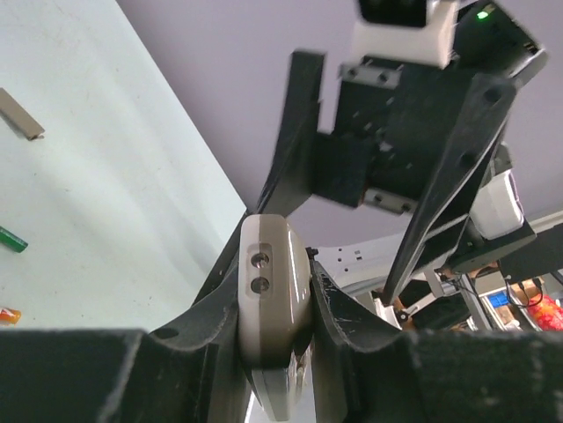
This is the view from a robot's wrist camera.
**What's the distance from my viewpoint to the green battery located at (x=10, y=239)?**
292 mm.

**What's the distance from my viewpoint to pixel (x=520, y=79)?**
231 mm.

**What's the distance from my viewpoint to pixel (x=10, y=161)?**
325 mm.

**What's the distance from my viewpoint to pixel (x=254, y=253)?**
105 mm.

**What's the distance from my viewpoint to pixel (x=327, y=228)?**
858 mm.

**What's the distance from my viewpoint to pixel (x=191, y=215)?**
569 mm.

